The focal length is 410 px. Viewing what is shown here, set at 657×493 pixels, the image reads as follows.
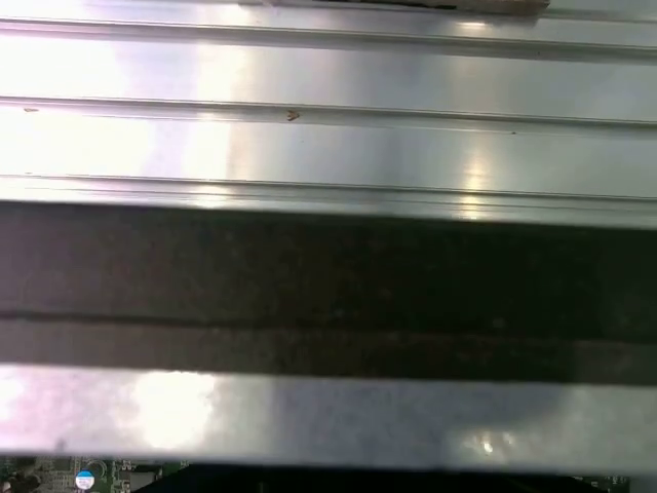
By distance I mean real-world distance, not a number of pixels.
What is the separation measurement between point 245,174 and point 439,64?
115 mm

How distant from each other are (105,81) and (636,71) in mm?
276

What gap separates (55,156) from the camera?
0.206 meters

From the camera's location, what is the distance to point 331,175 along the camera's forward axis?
212 mm

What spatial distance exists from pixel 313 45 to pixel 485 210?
123 mm

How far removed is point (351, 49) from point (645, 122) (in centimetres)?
15.7

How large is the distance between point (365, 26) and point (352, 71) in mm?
25

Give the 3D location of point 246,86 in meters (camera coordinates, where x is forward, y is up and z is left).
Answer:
(0.207, 0.084, 0.040)

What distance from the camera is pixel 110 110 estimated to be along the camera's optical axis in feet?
0.679

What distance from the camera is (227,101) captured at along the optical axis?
20.7 centimetres

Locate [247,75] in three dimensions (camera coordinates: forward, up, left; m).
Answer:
(0.207, 0.090, 0.040)

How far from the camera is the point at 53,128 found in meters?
0.206

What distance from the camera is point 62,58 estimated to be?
20.6 centimetres

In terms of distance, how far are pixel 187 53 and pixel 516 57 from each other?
17.0 centimetres

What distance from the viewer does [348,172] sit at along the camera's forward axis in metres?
0.212

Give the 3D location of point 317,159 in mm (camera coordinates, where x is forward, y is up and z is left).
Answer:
(212, 47, 4)

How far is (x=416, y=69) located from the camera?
209 mm

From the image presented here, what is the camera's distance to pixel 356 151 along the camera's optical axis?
212 millimetres
